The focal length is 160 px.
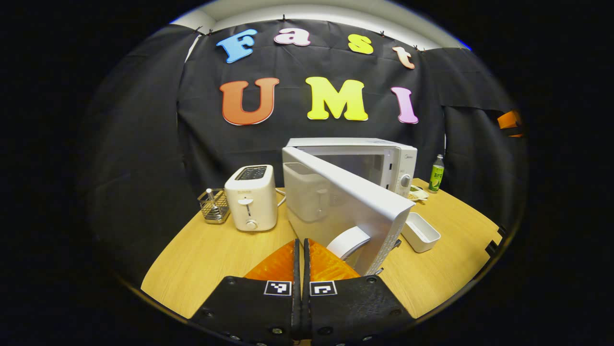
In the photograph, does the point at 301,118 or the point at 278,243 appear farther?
the point at 301,118

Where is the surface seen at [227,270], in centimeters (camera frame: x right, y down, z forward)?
(-16.9, 23.1, 23.8)

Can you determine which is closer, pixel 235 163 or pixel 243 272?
pixel 243 272

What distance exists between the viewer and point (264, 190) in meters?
0.363

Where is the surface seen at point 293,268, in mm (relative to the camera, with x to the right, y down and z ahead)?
(-9, 74, 90)

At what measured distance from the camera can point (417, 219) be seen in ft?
1.198

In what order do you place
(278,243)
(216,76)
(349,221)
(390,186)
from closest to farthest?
(349,221)
(278,243)
(390,186)
(216,76)

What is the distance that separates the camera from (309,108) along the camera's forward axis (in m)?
0.741

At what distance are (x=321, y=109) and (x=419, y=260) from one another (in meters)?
0.842

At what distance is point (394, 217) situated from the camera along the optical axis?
99mm

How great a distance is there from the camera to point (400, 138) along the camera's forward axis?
32.53 inches

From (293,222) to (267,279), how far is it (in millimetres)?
315

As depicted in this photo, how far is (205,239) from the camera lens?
1.063 feet

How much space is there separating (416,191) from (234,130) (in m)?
0.937

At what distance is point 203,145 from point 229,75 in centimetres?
46.4

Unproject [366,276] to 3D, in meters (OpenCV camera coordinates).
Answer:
(0.036, 0.067, 0.067)

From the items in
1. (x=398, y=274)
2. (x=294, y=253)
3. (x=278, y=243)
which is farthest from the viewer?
(x=278, y=243)

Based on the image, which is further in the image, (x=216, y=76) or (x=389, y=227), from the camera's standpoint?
(x=216, y=76)

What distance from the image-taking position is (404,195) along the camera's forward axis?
0.453 meters

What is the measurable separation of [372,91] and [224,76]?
86.9cm

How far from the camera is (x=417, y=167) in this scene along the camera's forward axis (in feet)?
2.831

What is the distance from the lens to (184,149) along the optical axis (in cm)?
61.7

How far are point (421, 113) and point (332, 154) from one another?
3.013ft
